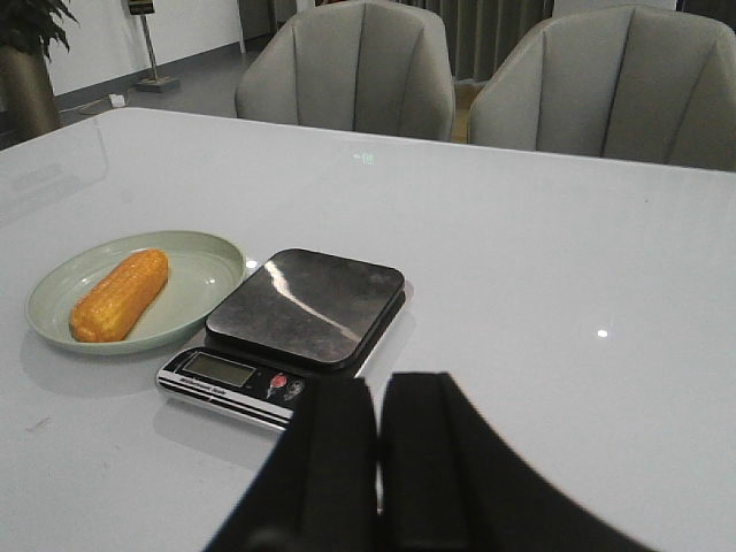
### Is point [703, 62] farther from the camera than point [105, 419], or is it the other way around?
Point [703, 62]

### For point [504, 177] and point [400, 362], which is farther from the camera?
Point [504, 177]

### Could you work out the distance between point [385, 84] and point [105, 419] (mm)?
Approximately 964 mm

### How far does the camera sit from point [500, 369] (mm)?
Approximately 460 mm

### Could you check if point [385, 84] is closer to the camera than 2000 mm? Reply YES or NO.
YES

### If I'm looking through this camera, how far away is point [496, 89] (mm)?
Approximately 1086 mm

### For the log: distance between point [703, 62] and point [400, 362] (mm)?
Approximately 856 mm

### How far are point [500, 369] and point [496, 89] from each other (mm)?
Approximately 766 mm

